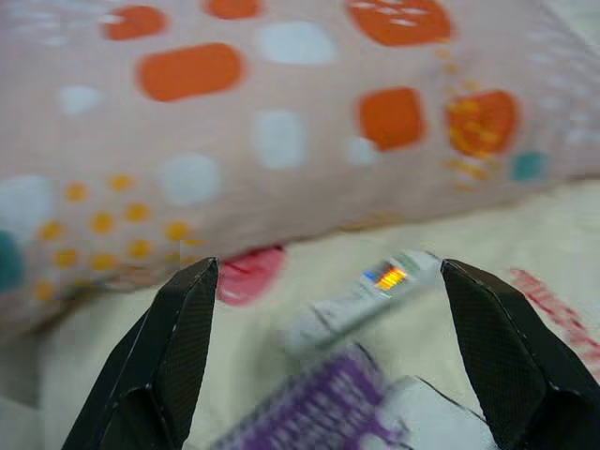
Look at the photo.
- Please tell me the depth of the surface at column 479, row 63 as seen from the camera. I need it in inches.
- 13.3 in
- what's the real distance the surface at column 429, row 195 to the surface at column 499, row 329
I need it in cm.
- 27.4 cm
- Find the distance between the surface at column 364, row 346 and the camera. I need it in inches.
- 12.4 in
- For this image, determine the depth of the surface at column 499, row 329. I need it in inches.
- 3.2 in
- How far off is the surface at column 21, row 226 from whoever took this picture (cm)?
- 25.8 cm
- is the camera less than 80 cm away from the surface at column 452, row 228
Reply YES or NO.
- YES
